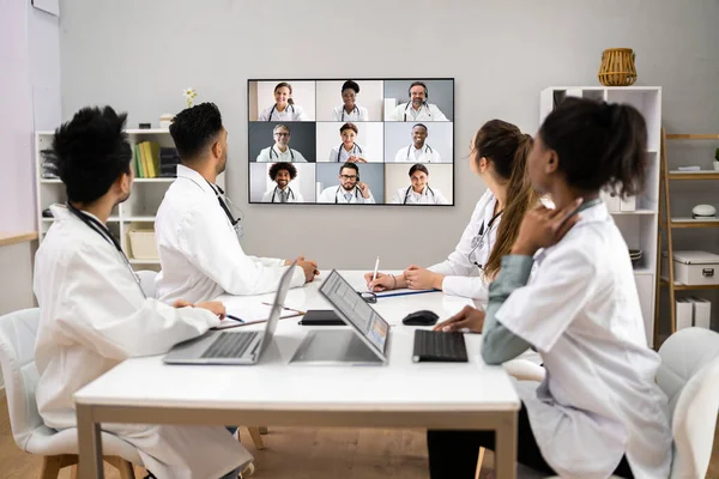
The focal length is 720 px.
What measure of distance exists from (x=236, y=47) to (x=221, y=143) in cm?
217

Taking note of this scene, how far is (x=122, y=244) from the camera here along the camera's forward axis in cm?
461

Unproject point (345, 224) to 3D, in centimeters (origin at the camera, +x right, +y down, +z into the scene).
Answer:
(-9, -10, 486)

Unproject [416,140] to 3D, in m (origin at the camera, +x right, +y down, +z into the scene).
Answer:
(0.37, -0.65, 4.75)

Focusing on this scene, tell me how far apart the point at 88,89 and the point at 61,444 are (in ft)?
11.5

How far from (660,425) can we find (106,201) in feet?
4.92

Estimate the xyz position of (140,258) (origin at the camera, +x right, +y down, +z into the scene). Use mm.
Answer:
(-1384, 118, 4582)

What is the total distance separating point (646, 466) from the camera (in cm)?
161

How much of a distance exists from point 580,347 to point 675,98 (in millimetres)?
3642

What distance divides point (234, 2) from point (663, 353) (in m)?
3.78

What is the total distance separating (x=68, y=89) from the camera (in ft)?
16.1

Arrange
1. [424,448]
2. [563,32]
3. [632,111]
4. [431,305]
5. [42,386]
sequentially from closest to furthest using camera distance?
[632,111], [42,386], [431,305], [424,448], [563,32]

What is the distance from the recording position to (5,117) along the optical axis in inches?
168

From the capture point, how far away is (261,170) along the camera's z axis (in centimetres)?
485

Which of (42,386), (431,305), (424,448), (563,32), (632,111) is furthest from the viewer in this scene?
(563,32)

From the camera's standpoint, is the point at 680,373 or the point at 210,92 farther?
the point at 210,92

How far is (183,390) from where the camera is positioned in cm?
149

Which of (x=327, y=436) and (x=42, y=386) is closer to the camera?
(x=42, y=386)

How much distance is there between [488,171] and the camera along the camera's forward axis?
2.71m

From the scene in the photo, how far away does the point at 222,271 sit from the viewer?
2.50 meters

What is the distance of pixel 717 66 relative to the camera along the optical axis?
4668 millimetres

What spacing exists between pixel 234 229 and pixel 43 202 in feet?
7.55

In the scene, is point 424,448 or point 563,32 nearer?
point 424,448
